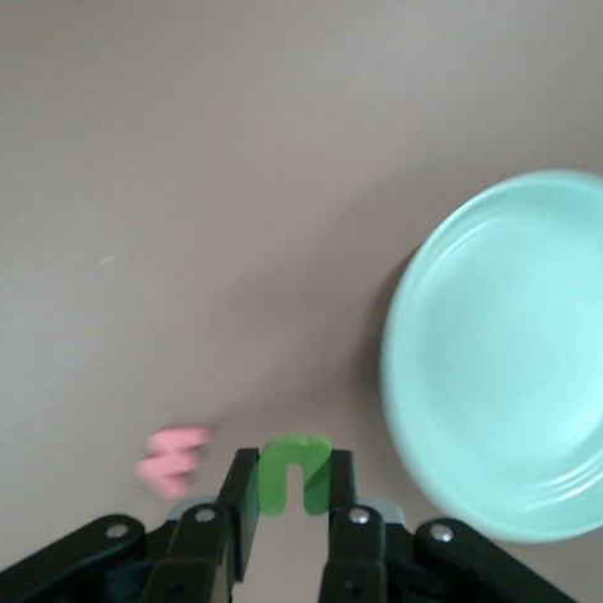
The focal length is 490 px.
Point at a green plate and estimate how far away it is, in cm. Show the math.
Pixel: (547, 346)
Edges: (546, 172), (546, 540)
Size in the image = 540 - 172 = 368 px
Real size ≈ 20.1 cm
Depth = focal length · real size / size in the image = 490 · 20.1 / 368 = 26.8 cm
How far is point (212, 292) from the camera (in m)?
0.25
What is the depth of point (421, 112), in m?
0.27
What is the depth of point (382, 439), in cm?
26.7
